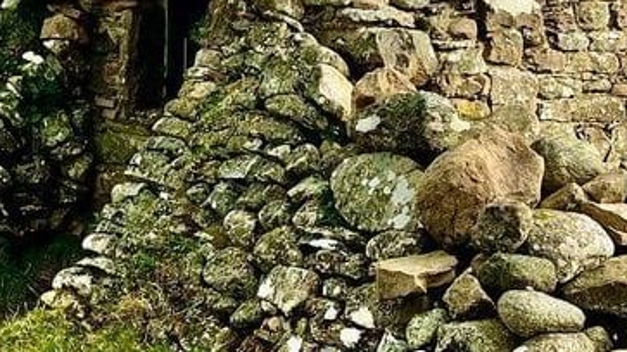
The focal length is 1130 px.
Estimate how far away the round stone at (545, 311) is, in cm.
512.9
